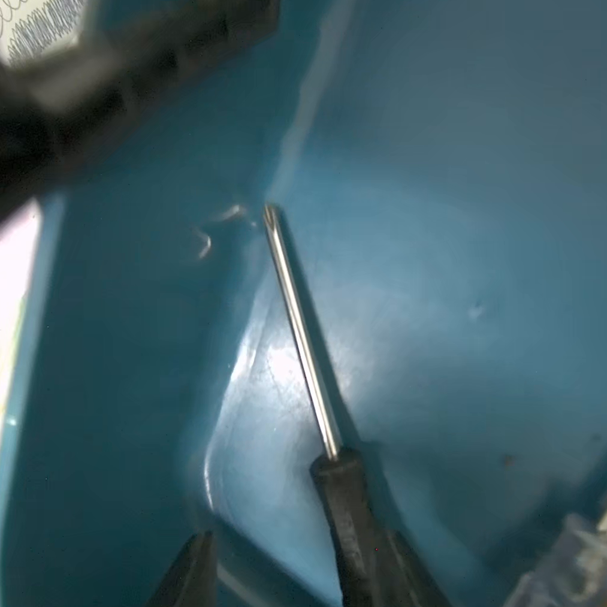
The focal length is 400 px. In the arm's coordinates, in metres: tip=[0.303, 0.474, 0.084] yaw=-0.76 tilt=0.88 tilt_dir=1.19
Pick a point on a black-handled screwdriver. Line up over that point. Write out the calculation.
Black-handled screwdriver: at (344, 519)
Going straight down, the gripper lands at: (327, 541)
Error right in the image ≈ 0.006 m
Error up in the image ≈ 0.006 m
Image right, in the arm's axes = (cos(yaw), sin(yaw)) = (cos(-0.76), sin(-0.76)) = (0.725, -0.689)
Image up, in the arm's axes = (-sin(yaw), cos(yaw)) = (0.689, 0.725)
Move = error right × image right + error up × image up = 0.006 × (0.725, -0.689) + 0.006 × (0.689, 0.725) = (0.008, 0.000) m
Goal = tip + move = (0.303, 0.474) + (0.008, 0.000) = (0.311, 0.474) m
Distance to move = √(0.008² + 0.000²) = 0.008 m
Lined up before the move (within 0.02 m)? 0.008 < 0.02, so yes
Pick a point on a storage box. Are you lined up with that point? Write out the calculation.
Storage box: at (591, 129)
Going straight down, the gripper lands at: (327, 541)
Error right in the image ≈ 0.077 m
Error up in the image ≈ 0.091 m
Image right, in the arm's axes = (cos(yaw), sin(yaw)) = (cos(-0.76), sin(-0.76)) = (0.725, -0.689)
Image up, in the arm's axes = (-sin(yaw), cos(yaw)) = (0.689, 0.725)
Move = error right × image right + error up × image up = 0.077 × (0.725, -0.689) + 0.091 × (0.689, 0.725) = (0.119, 0.013) m
Goal = tip + move = (0.303, 0.474) + (0.119, 0.013) = (0.422, 0.487) m
Distance to move = √(0.119² + 0.013²) = 0.120 m
Lined up (within 0.02 m)? 0.120 ≥ 0.02, so no
